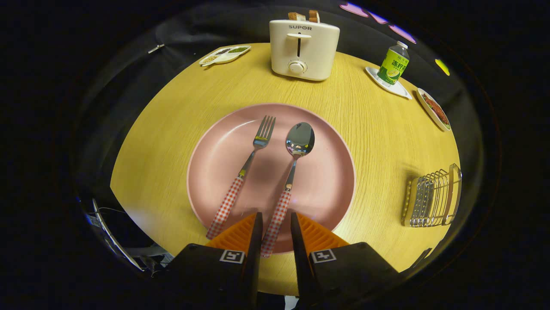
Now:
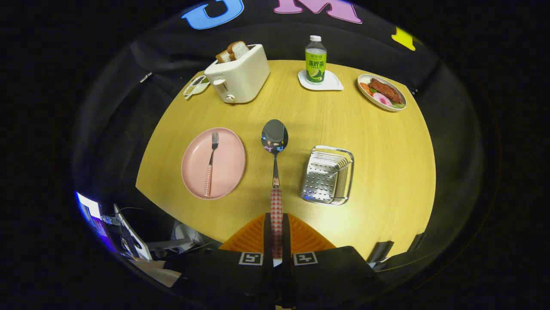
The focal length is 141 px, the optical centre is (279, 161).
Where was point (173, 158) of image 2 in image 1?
[169, 152]
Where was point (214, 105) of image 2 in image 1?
[254, 77]
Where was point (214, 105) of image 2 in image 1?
[253, 76]
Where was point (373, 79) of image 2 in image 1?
[424, 95]
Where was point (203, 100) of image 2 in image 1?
[231, 71]
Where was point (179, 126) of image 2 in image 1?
[187, 99]
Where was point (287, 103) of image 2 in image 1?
[369, 97]
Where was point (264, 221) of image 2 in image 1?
on the gripper
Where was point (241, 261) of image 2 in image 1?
on the gripper
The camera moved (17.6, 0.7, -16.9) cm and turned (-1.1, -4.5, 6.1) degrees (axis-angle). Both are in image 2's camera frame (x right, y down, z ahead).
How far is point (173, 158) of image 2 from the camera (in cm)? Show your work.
Same point in image 1: (169, 152)
Lens distortion: too large to triangulate
Estimated depth ≈ 38.3 cm
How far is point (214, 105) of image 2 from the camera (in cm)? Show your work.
Same point in image 1: (253, 76)
Lens distortion: too large to triangulate
Estimated depth ≈ 43.5 cm
